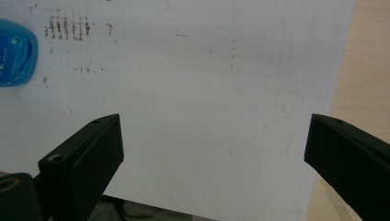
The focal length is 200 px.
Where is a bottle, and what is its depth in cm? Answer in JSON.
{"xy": [15, 51], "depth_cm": 25.7}
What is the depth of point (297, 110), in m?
0.230
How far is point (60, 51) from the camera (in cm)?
27.7
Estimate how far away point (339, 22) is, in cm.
20.8
